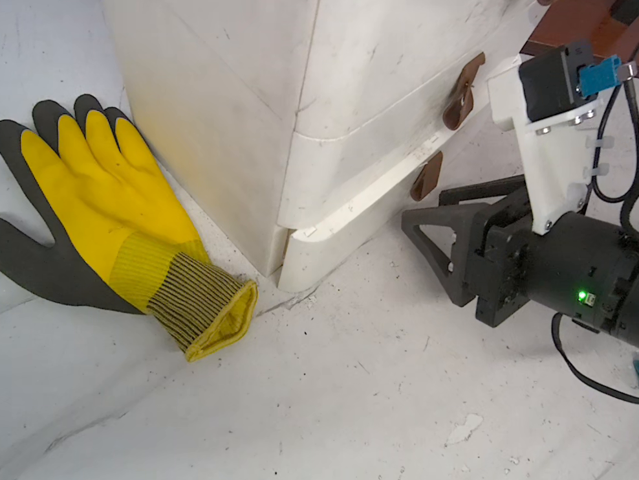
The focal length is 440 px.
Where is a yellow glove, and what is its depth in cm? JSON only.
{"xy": [112, 201], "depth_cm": 32.1}
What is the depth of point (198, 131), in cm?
27.5
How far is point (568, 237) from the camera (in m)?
0.259
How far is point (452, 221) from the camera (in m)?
0.298
